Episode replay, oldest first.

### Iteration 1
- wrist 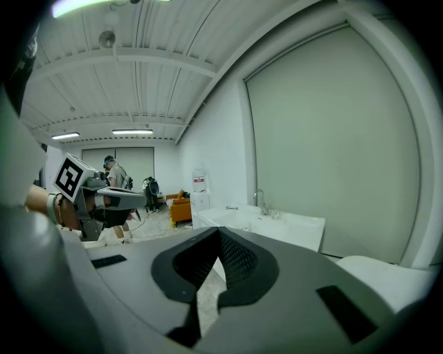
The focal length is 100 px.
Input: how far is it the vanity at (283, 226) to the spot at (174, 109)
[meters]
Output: Approx. 3.30 metres

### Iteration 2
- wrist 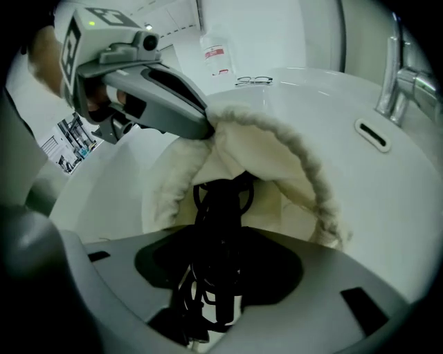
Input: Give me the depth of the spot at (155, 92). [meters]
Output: Approx. 0.05 metres
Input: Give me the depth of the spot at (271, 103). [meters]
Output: Approx. 0.23 metres
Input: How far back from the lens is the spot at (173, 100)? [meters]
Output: Approx. 0.06 metres
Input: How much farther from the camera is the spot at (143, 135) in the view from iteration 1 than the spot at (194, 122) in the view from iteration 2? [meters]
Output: 3.78 metres
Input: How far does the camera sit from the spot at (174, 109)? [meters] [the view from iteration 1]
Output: Approx. 2.46 metres
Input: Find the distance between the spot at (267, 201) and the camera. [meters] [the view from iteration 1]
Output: Approx. 1.11 metres
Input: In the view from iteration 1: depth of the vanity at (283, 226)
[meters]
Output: Approx. 0.70 metres
